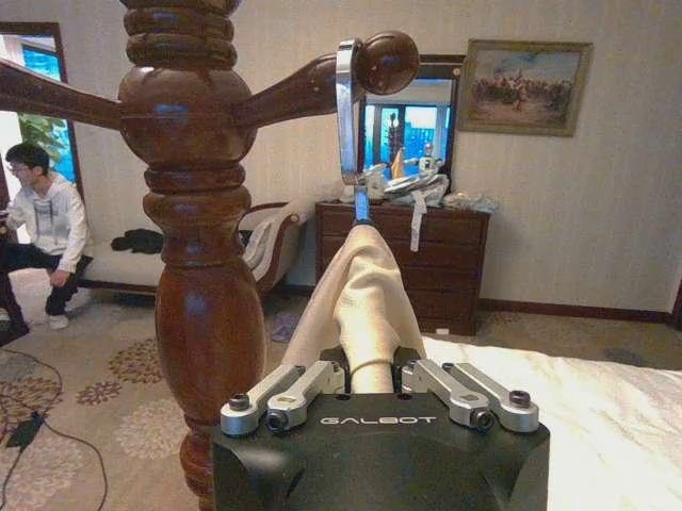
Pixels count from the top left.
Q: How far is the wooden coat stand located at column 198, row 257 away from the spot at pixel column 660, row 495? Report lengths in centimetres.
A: 113 cm
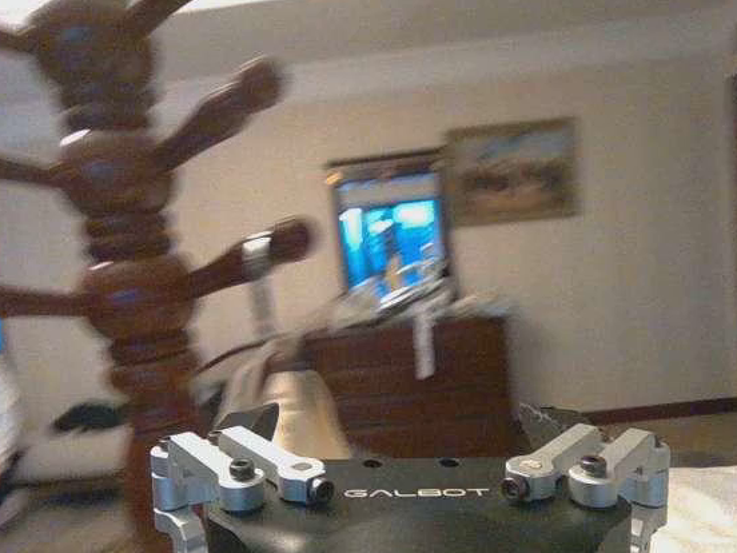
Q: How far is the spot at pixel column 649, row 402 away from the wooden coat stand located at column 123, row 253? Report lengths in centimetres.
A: 379 cm
